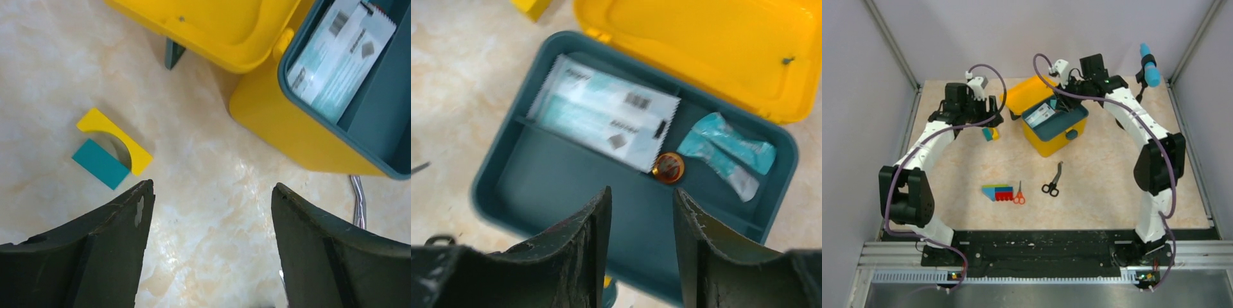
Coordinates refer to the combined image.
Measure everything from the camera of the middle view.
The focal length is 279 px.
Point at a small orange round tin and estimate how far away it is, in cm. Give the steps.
Location: (668, 168)
Endpoints: (662, 182), (676, 153)
Apparent size = √((676 - 662)² + (182 - 153)²) = 32 px
Actual size ≈ 2.6 cm
Distance from the camera = focal length · actual size / apparent size = 279 · 2.6 / 32 = 22.7 cm
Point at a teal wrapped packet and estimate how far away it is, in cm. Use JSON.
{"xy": [735, 148], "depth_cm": 22.9}
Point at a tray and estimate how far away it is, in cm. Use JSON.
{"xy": [641, 196], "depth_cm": 22.7}
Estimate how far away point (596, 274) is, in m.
0.099
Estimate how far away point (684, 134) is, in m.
0.232
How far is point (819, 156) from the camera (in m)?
0.346
